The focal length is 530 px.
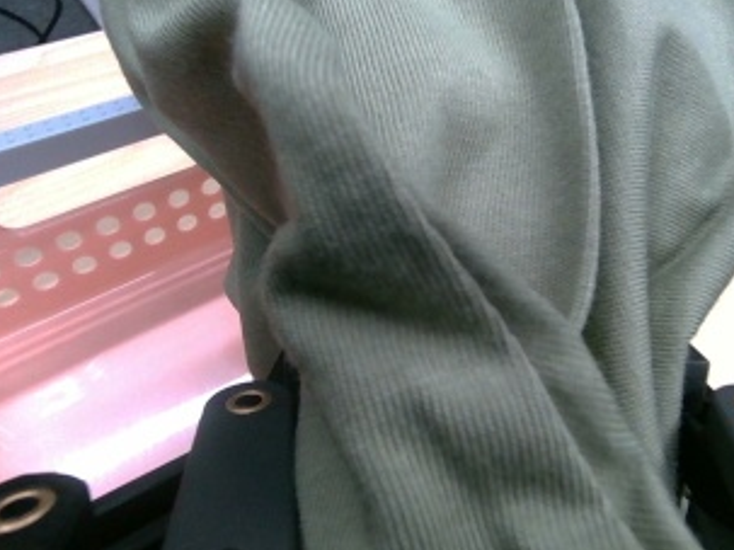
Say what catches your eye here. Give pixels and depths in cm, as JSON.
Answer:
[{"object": "ribbed cloth", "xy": [492, 265], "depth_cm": 6.1}]

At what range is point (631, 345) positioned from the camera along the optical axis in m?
0.065

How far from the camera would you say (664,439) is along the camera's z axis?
0.069m

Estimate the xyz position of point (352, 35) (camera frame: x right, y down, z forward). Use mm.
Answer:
(-2, -31, 68)

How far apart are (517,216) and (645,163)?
0.063 ft

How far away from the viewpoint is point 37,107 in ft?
1.091

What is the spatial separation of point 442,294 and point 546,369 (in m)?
0.015

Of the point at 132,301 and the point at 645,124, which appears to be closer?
the point at 645,124

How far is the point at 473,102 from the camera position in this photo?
70mm

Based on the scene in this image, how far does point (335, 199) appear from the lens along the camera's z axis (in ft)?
0.201

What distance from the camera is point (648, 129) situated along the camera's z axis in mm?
68

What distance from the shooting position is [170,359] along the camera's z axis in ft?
0.780

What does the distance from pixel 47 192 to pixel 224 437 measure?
0.274 metres

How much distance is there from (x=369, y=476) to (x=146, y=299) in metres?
0.222

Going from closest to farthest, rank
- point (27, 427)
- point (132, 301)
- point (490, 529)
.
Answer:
point (490, 529), point (27, 427), point (132, 301)

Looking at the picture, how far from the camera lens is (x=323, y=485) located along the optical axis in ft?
0.196

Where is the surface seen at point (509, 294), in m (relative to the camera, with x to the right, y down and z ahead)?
(0.017, 0.002, 0.061)

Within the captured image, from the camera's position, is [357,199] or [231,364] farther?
[231,364]
